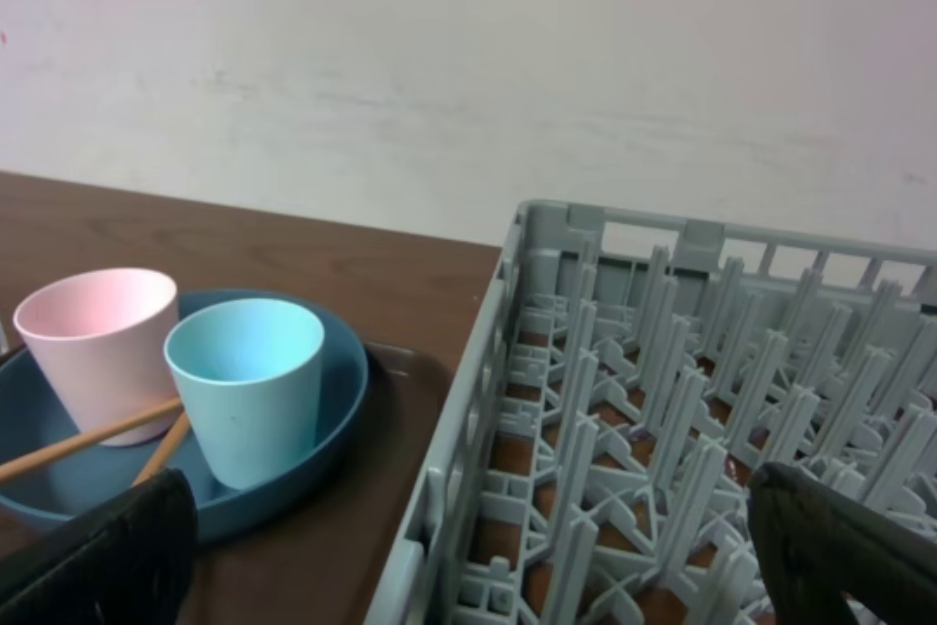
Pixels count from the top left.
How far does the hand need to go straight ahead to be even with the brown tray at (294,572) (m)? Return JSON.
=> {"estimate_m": 0.120}
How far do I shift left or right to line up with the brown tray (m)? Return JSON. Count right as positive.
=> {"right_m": -0.080}
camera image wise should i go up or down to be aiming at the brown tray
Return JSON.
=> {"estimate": "down"}
